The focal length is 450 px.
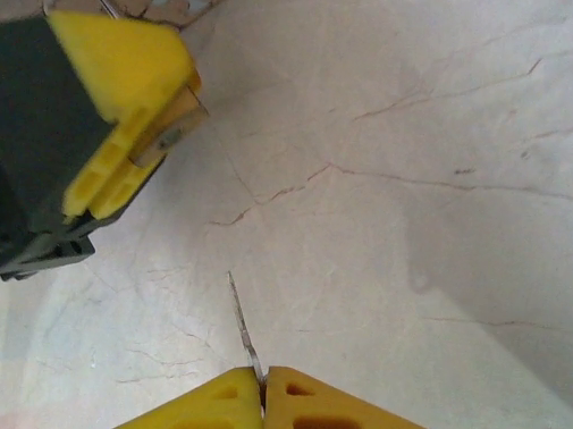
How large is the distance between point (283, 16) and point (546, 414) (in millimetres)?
144

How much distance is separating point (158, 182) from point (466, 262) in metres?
0.153

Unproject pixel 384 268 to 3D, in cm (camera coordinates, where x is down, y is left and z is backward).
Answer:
(1.6, -2.8, -13.0)

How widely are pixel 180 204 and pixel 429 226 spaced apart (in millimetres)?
119

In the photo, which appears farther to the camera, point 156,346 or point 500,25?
point 156,346

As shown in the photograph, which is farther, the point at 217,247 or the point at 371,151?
the point at 217,247

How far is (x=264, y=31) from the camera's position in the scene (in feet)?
0.553

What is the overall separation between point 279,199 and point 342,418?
97 mm

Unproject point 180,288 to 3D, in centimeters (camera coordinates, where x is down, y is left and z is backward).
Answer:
(3.4, 4.8, -20.1)

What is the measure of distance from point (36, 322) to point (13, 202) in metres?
0.265

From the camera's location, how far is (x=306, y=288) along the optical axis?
0.490 feet

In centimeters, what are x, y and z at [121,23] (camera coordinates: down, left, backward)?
(-5.6, 4.8, -12.8)

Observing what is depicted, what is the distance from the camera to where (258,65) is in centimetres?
17.1

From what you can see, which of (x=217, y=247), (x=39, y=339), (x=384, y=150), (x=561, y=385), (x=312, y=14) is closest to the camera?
(x=561, y=385)

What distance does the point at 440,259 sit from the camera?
119mm

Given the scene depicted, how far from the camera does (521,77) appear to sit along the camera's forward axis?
0.108m

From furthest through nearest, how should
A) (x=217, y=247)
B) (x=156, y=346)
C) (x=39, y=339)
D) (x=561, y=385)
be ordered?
(x=39, y=339)
(x=156, y=346)
(x=217, y=247)
(x=561, y=385)

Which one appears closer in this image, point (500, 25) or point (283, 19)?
point (500, 25)

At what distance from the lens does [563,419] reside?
0.323 ft

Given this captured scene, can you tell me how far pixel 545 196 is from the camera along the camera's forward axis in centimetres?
10.3

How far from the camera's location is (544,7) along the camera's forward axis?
0.105 m

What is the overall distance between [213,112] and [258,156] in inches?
1.39

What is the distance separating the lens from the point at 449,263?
0.117 m
